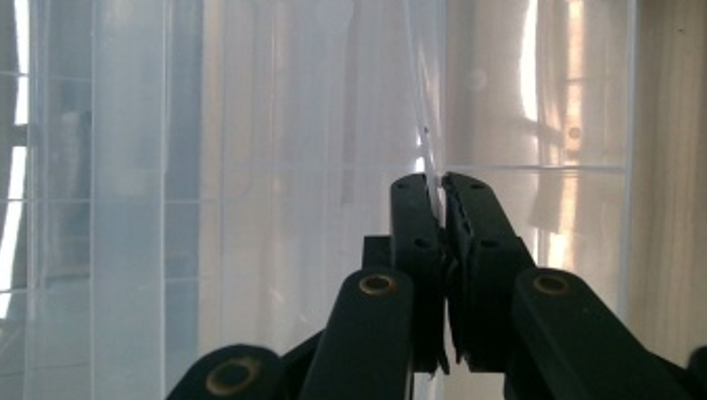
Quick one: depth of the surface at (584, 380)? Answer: It's roughly 5.1 cm from the lens.
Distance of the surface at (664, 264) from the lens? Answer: The surface at (664, 264) sits about 23.3 cm away.
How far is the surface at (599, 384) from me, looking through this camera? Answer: That's 5.1 cm.
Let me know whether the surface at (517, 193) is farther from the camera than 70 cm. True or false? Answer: false
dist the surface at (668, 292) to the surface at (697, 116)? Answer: Just about 9.5 cm.
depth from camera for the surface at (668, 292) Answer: It's about 23.3 cm away.
